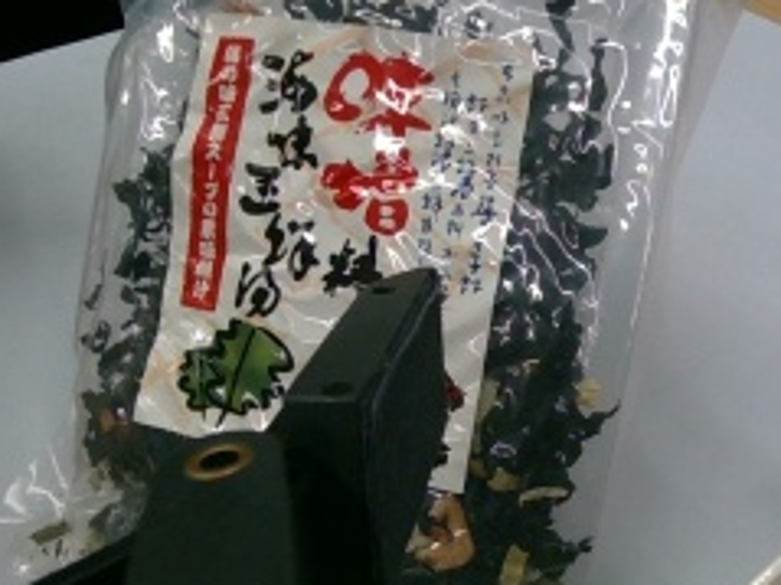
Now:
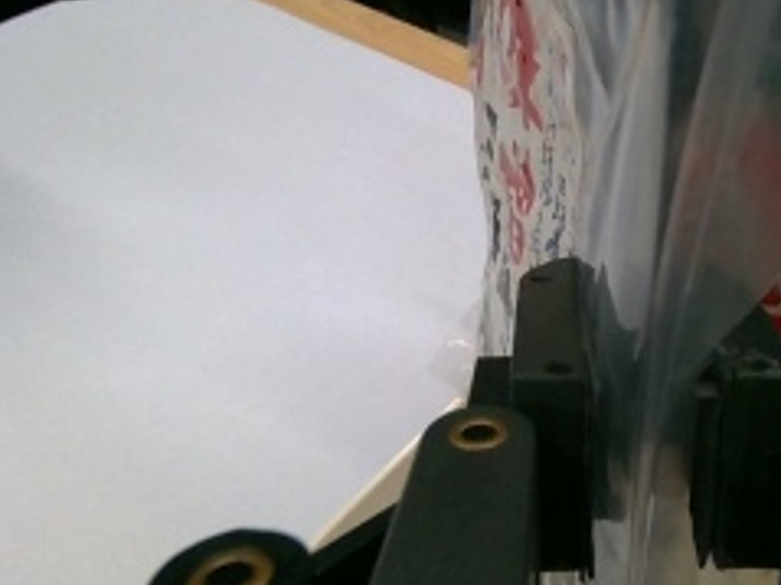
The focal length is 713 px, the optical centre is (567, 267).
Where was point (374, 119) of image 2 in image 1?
[735, 73]
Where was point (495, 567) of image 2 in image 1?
on the gripper
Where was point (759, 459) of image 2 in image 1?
on the gripper
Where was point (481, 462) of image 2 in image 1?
on the gripper
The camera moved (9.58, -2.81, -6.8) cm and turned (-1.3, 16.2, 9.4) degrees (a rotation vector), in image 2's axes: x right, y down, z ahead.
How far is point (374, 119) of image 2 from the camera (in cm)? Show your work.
Match in image 1: (735, 73)
Lens distortion: small
Corrected for the turn = (735, 73) rotated by (1.3, -16.2, -9.4) degrees = (497, 51)
Parallax in x = 497 - 374 = 123 px
Pixels from centre = 497 - 567 = -70 px
Depth = (focal length * move right - pixels from centre * move ahead) / parallax = (713 * 9.58 - (-70) * (-6.8)) / 123 = (6830.54 - 476) / 123 = 6354.54 / 123 = 51.7 cm
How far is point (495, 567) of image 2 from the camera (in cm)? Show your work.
Match in image 1: it moves with the camera, so can't triangulate
Depth by eye: about 5.3 cm
